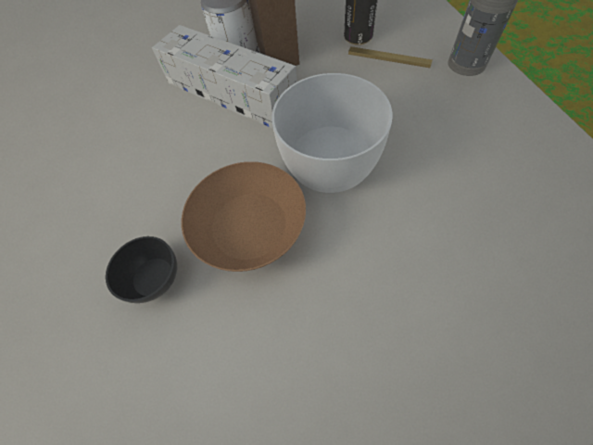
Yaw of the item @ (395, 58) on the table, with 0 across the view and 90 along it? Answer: 21°
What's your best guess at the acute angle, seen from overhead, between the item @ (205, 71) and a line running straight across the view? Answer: 33°
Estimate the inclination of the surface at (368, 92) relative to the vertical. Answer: 1°
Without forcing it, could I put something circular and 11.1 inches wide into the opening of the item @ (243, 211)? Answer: no
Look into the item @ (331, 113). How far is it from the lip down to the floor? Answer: 3.3 inches
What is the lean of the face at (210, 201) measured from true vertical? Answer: 43°
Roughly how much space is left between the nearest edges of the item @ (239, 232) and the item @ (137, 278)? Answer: 0.8 inches
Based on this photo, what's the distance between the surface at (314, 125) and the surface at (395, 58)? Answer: 8.0 inches
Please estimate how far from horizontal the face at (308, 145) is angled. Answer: 0°
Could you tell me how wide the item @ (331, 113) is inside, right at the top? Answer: 5.6 inches
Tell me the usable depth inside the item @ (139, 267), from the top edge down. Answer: 1.3 inches
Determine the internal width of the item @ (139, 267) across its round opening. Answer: 3.0 inches
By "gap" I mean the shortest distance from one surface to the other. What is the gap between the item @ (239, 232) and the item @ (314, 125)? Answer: 0.3 inches
